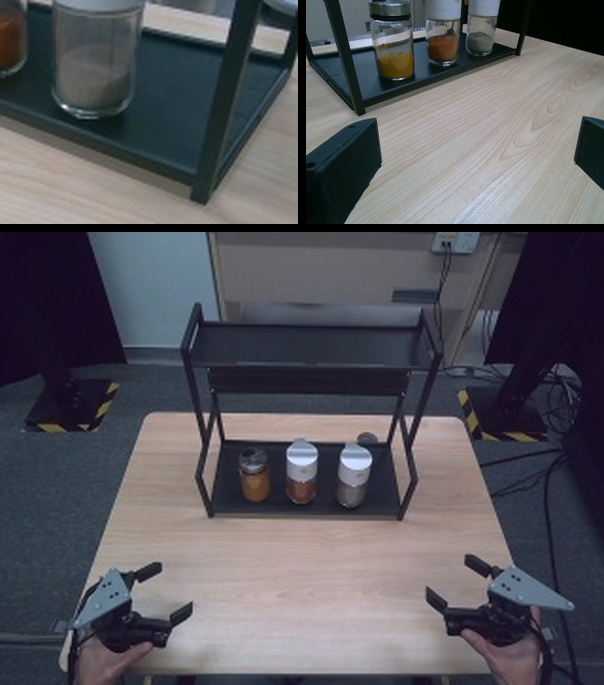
- Compute the depth of the point at (x=294, y=74) in camera coordinates.
1. 31.8 in
2. 7.4 in
3. 12.0 in
4. 19.5 in
- 4
- From this vantage point, how far off is the point at (x=34, y=16)?
1. 21.6 in
2. 32.3 in
3. 14.5 in
- 1
- Need depth of the point at (x=46, y=189) from the camera.
1. 12.6 in
2. 24.7 in
- 1
- Looking at this photo, what's the depth of the point at (x=110, y=18)?
1. 4.7 in
2. 7.8 in
3. 12.9 in
- 3
- Quick sanity check: the point at (x=213, y=81) more than 7 in out from the camera?
1. No
2. Yes
- 2
- how far between the point at (x=110, y=18) and the point at (x=294, y=74)
1. 9.0 in
2. 4.1 in
- 1
- What's the range from the camera to the point at (x=263, y=177)?
1. 13.9 in
2. 58.7 in
3. 6.8 in
4. 28.6 in
- 1
